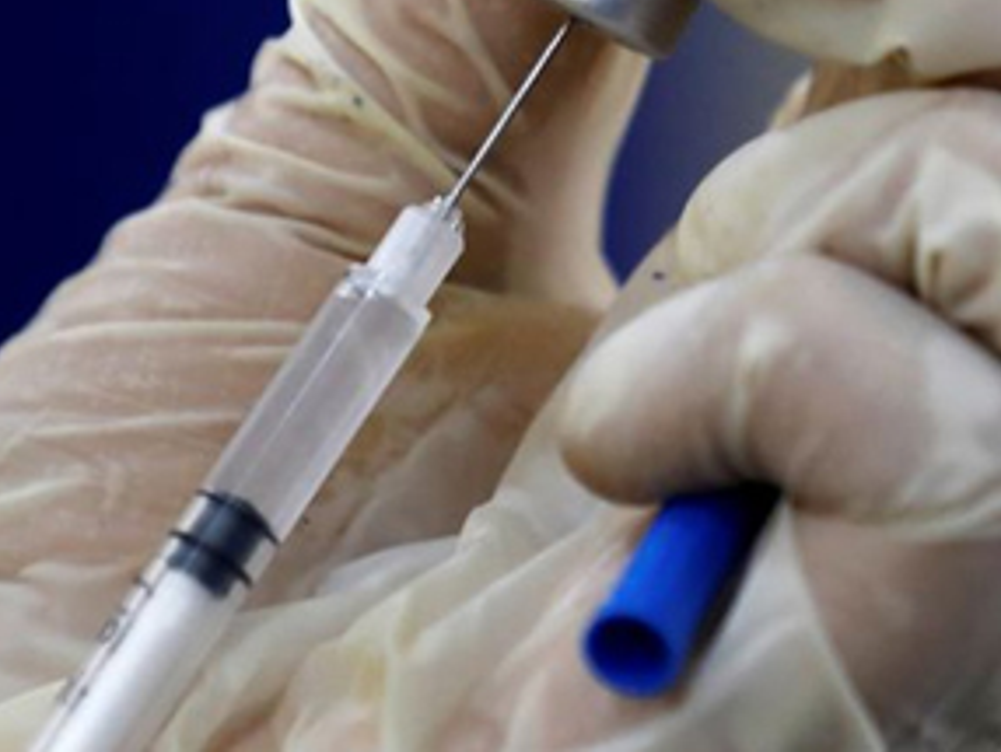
Find which of the syringe barrel located at 316,403 and the spot at 460,424 lies farther from the camera.
spot at 460,424

Estimate the camera's range to the needle located at 509,113. [millimetres]
250

Is the separation between the spot at 698,85 and the camera under 880 millimeters? Yes or no?
yes

What's the distance from my viewpoint to the spot at 253,288? [millimetres]
288

Not the pixel distance, the real one: how far is the needle located at 509,113 from the spot at 771,309? [millimetres]
34

How far away does the spot at 771,309 sit from the point where this was shot? [millimetres]
223

Distance from the spot at 253,288 to the syringe barrel located at 316,403? [millimetres]
45

